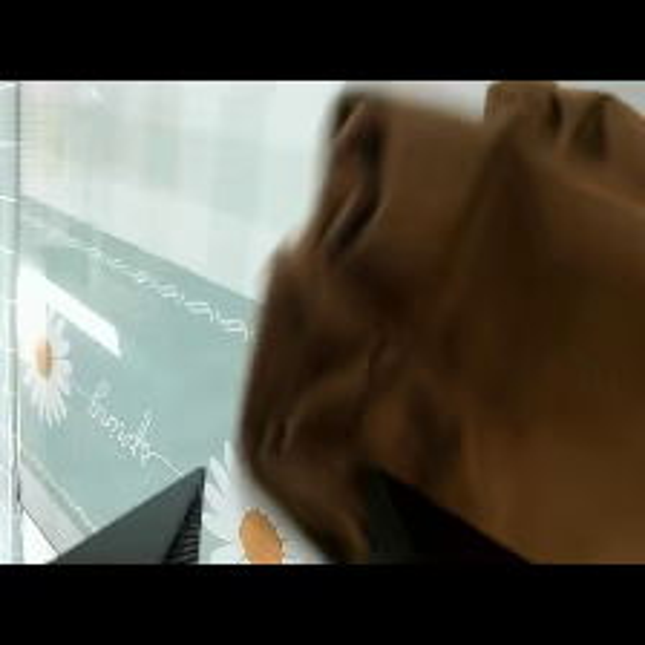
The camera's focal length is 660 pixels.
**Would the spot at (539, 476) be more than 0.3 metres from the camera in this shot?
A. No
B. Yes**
A. No

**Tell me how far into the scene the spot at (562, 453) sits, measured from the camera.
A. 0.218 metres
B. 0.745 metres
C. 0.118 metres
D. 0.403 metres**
A. 0.218 metres

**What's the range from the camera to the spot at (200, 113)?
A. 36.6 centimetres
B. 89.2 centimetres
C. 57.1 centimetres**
A. 36.6 centimetres

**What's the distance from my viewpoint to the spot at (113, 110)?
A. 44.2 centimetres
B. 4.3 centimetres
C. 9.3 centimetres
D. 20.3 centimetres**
A. 44.2 centimetres

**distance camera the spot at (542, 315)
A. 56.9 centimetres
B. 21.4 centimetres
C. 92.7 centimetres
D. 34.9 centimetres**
B. 21.4 centimetres

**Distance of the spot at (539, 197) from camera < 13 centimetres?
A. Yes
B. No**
B. No

